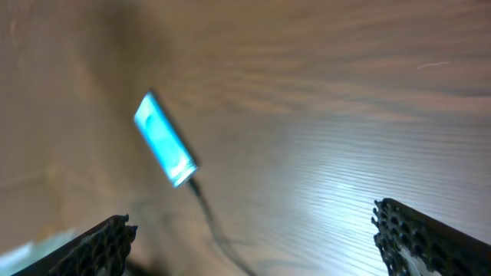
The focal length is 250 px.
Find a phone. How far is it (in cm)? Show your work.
Location: (152, 119)
Opposite edges: (141, 102), (187, 179)
Apparent size = sqrt((187 - 141)^2 + (179 - 102)^2) = 90 px
Real size ≈ 14.4 cm
Depth = focal length * real size / apparent size = 250 * 14.4 / 90 = 40.0 cm
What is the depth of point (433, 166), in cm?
19.6
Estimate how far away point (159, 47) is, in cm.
35.4
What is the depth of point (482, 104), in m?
0.171
